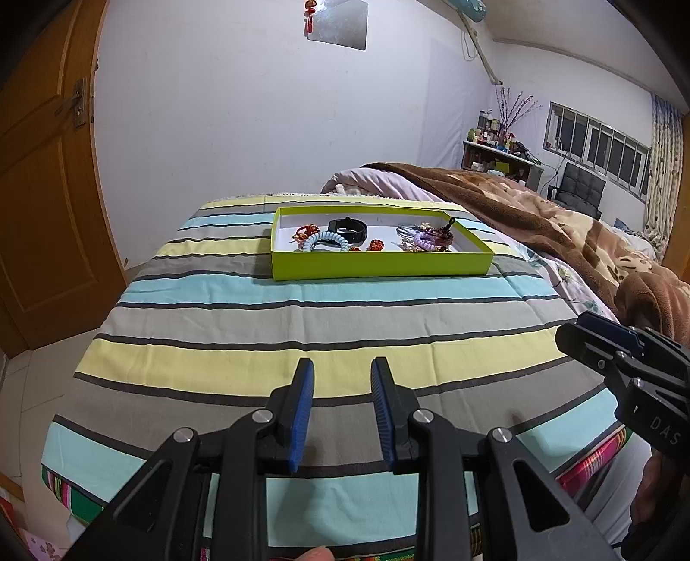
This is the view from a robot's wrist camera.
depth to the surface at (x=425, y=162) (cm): 186.1
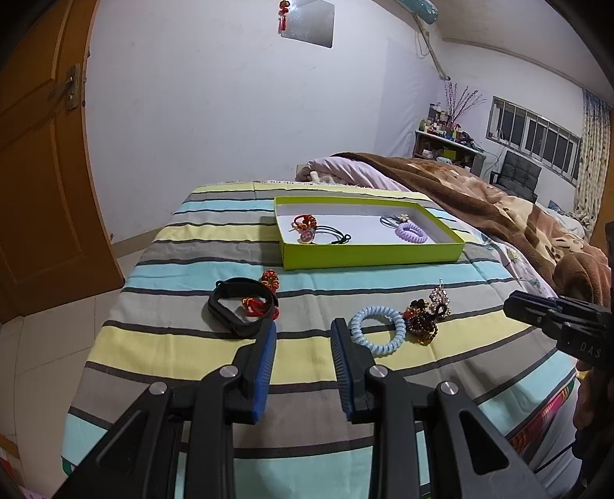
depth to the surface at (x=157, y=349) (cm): 16.1
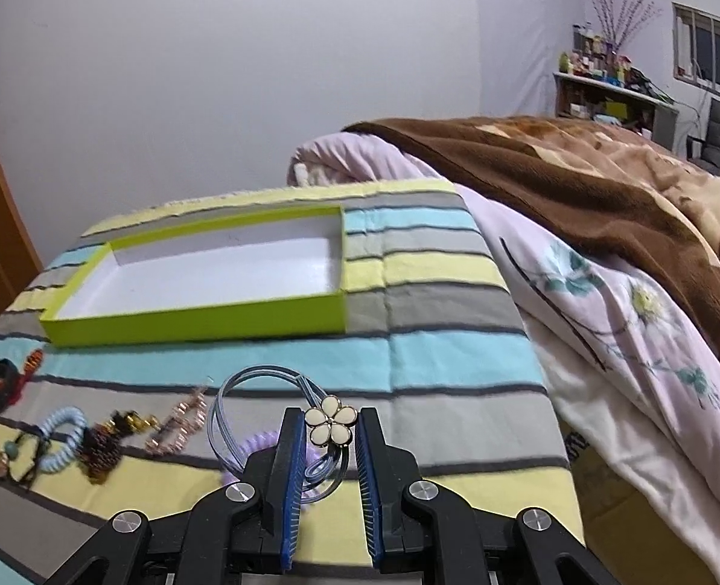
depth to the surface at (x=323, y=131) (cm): 139.5
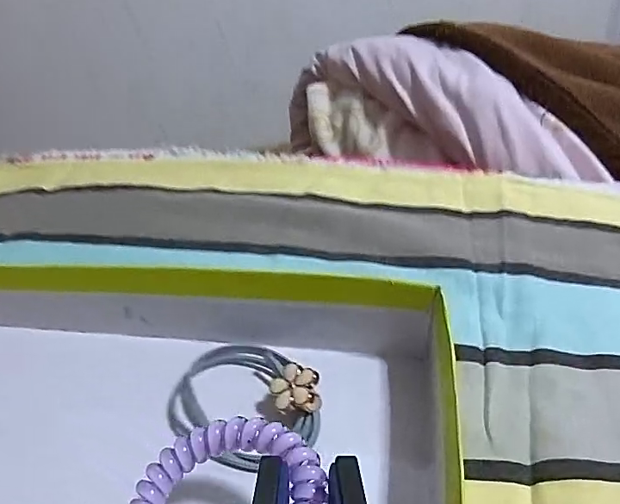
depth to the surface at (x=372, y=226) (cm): 26.2
